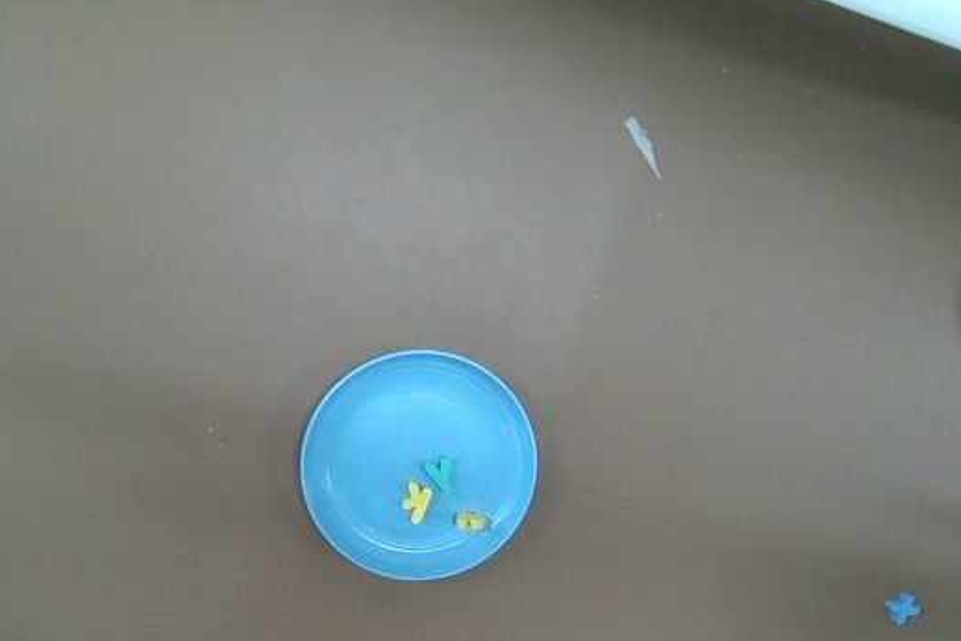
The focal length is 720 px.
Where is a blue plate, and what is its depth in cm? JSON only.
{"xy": [411, 406], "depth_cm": 61.1}
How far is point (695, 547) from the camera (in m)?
0.649
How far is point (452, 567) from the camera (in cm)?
61.6
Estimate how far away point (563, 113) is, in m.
0.582
